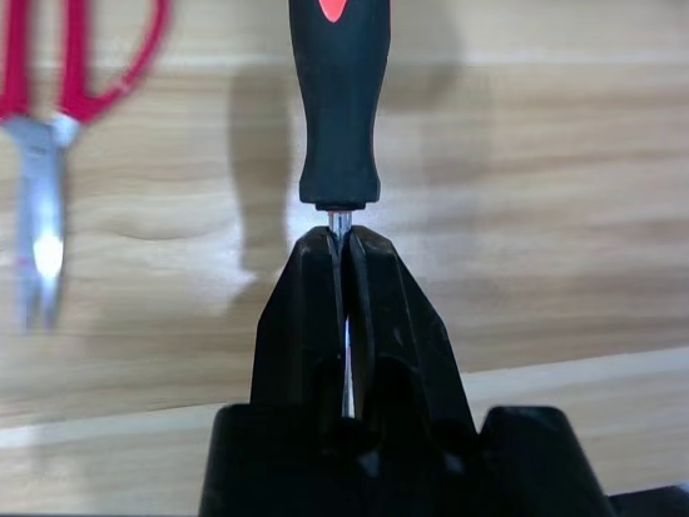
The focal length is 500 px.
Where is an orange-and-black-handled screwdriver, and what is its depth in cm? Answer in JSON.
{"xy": [338, 55], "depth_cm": 10.9}
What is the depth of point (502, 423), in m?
0.06
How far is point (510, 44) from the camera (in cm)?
22.5
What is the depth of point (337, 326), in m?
0.09
